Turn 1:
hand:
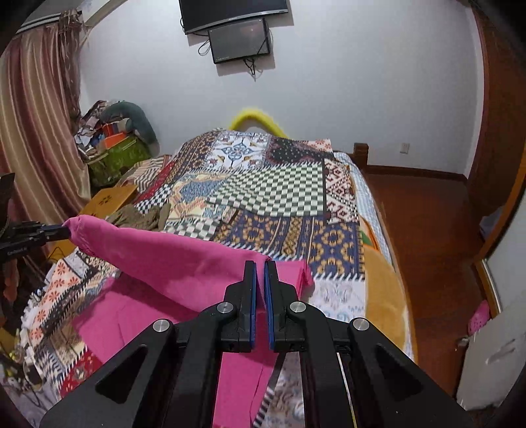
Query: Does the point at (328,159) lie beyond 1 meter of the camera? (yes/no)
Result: No.
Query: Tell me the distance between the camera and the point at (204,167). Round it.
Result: Approx. 0.65 meters.
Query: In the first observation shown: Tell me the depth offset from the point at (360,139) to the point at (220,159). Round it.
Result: Approx. -0.67 meters.
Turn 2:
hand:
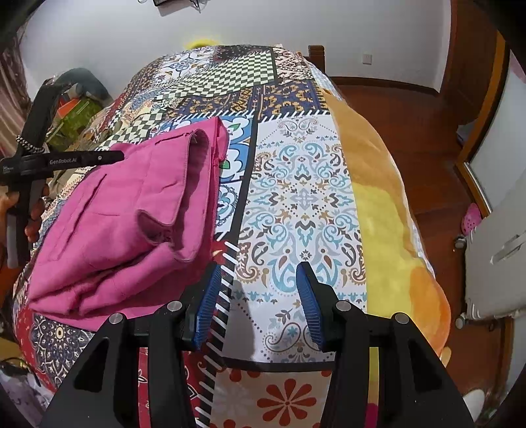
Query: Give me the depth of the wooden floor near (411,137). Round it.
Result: Approx. 0.93 meters.
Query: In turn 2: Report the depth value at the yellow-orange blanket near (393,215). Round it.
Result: Approx. 0.19 meters.
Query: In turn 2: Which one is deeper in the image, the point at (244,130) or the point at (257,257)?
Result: The point at (244,130).
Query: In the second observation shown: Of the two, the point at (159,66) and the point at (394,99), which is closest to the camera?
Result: The point at (159,66).
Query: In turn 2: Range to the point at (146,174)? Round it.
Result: Approx. 0.17 meters.
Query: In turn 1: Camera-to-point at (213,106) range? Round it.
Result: Approx. 1.36 meters.
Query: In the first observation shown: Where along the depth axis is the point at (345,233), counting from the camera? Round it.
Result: Approx. 0.34 meters.
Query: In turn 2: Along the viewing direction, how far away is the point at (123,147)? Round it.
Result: Approx. 0.24 meters.
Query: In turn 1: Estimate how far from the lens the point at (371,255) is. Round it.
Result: Approx. 0.30 meters.
